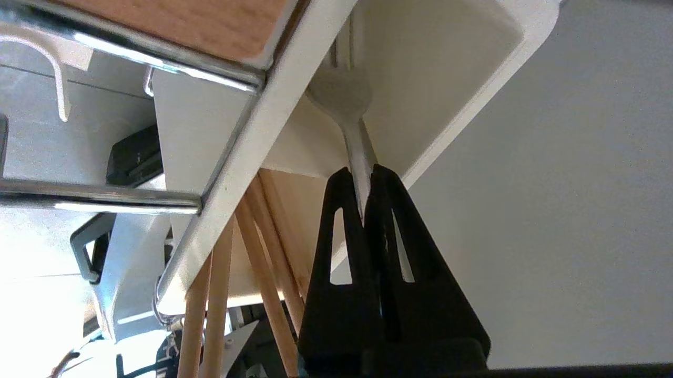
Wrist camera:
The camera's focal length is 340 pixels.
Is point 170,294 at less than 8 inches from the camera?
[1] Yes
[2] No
[1] Yes

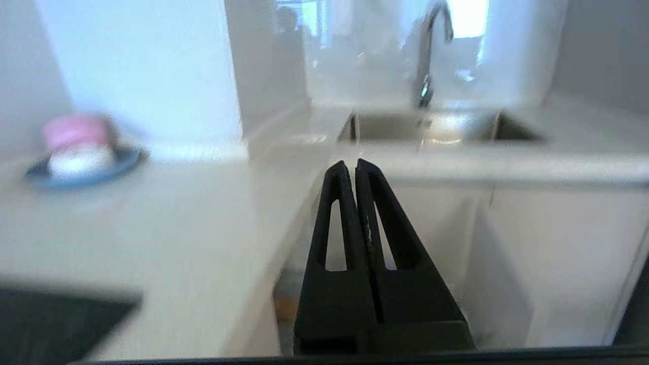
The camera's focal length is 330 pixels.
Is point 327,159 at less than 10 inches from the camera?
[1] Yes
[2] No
[2] No

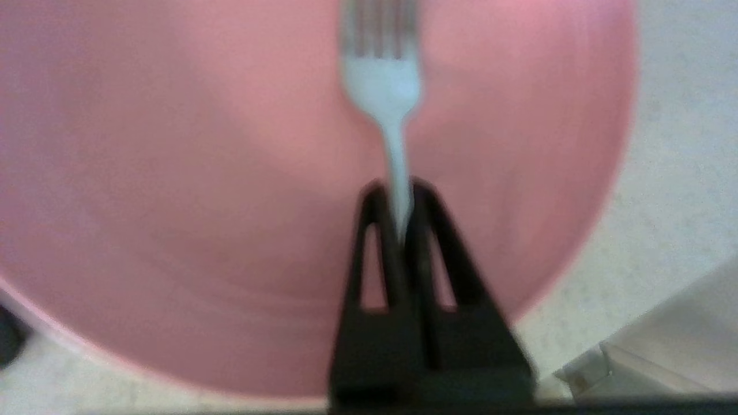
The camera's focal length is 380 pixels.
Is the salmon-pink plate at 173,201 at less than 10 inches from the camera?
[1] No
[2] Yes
[2] Yes

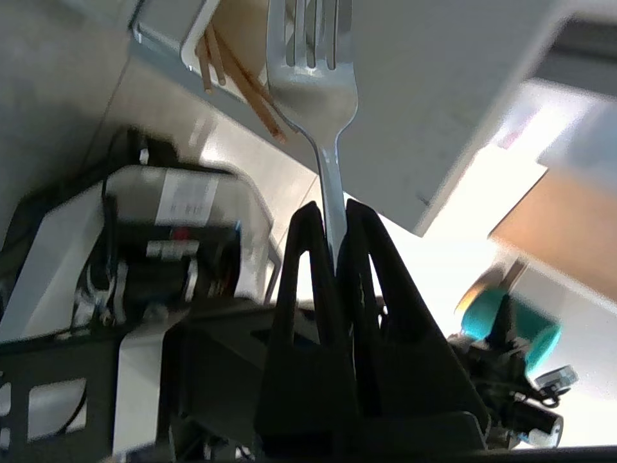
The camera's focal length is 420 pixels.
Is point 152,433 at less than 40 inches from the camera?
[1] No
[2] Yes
[2] Yes

